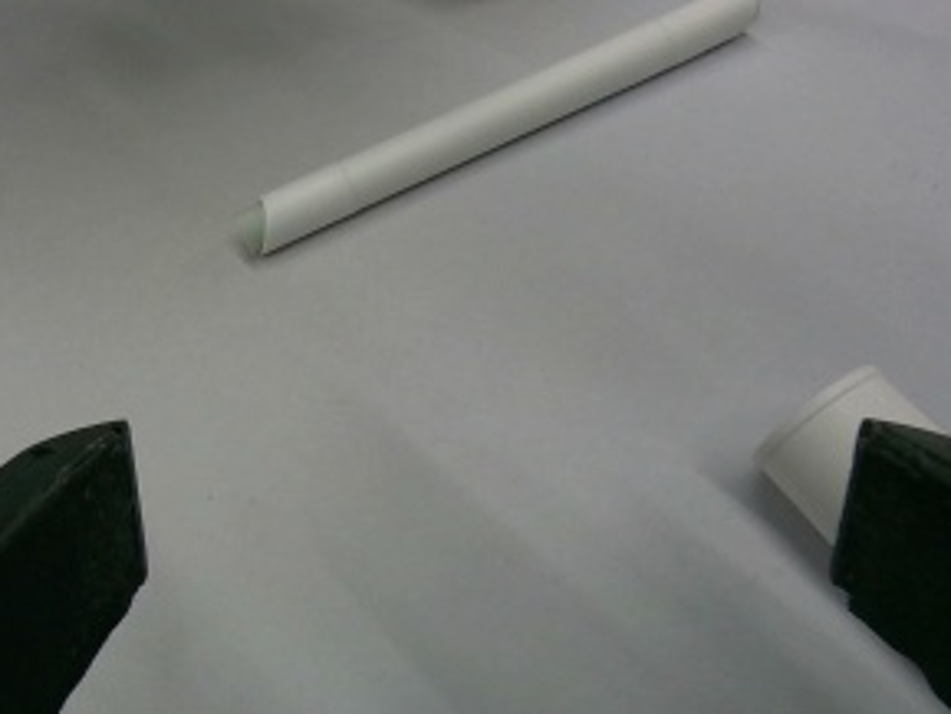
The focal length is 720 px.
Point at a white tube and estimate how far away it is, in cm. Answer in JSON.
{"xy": [498, 123], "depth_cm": 17.5}
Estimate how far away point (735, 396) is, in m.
0.139
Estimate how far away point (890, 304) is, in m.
0.145
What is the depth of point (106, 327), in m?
0.169
